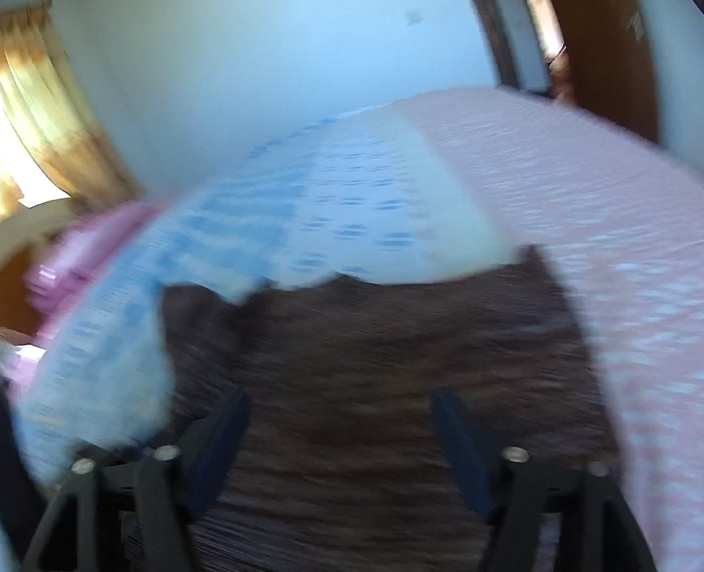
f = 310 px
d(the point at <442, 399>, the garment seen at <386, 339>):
10 centimeters.
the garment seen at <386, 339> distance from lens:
20 centimeters.
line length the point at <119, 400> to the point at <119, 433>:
5 centimeters.
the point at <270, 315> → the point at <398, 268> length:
12 centimeters.
